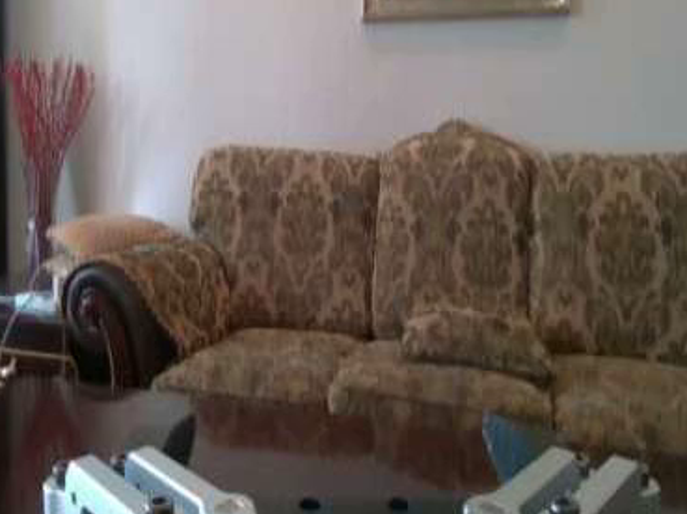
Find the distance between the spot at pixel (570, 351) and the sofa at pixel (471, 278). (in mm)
About 358 millimeters
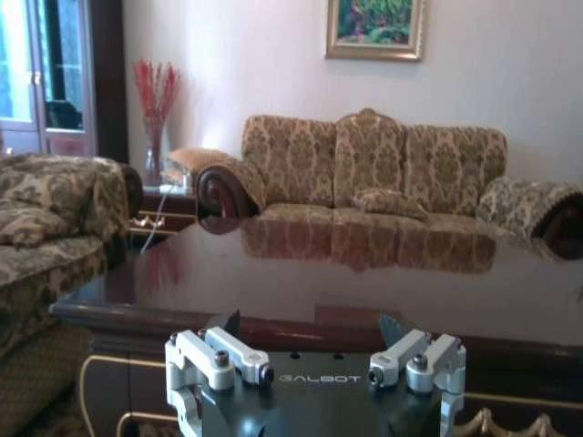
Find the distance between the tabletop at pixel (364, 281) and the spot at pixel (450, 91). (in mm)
About 2241 millimeters
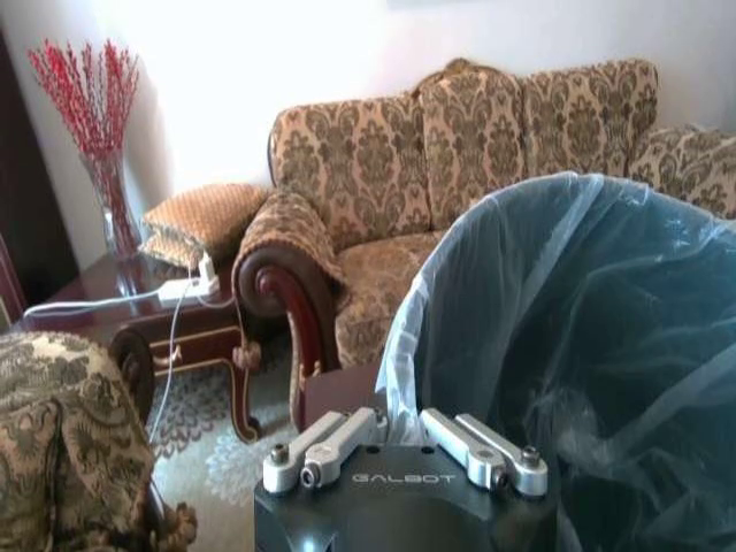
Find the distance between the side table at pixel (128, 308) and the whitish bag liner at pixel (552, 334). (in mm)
About 1533 millimeters
